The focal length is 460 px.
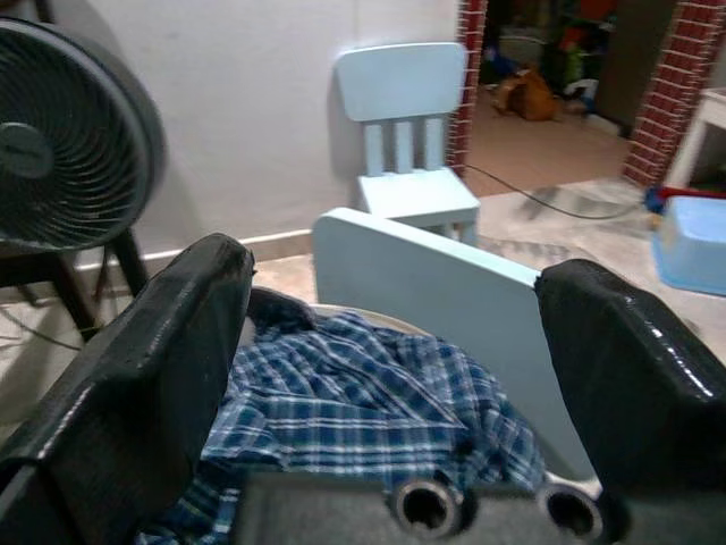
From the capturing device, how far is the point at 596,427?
80 millimetres

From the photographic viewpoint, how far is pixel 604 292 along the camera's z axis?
0.257 ft

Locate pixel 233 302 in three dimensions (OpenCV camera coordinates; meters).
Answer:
(-0.025, 0.007, 0.088)

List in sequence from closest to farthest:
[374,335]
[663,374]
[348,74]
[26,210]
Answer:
[663,374]
[374,335]
[26,210]
[348,74]

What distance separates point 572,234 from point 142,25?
1301mm

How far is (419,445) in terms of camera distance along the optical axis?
0.832 ft

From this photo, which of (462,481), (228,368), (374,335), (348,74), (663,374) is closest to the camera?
(663,374)

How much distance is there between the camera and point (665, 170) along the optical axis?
1600 mm

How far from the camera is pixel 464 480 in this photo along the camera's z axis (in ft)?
0.862

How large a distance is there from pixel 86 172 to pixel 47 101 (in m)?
0.079

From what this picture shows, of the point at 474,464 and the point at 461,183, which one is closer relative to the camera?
the point at 474,464

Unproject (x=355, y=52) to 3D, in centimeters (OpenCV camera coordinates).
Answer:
(-2.0, -53.2, 113.5)

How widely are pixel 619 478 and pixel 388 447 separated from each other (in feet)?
0.632

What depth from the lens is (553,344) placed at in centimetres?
9.5

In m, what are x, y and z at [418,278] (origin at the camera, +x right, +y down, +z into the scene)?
(0.052, 0.010, 0.446)

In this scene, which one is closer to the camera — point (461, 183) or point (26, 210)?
point (26, 210)

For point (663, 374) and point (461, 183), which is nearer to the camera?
point (663, 374)

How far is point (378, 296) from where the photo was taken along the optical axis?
48.6 centimetres

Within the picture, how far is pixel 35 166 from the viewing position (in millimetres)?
510

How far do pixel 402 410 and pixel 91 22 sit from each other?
110.6 centimetres

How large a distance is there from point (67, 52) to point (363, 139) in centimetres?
87.8

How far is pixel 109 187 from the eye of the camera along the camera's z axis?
0.535 meters

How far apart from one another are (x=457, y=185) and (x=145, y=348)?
3.980 feet
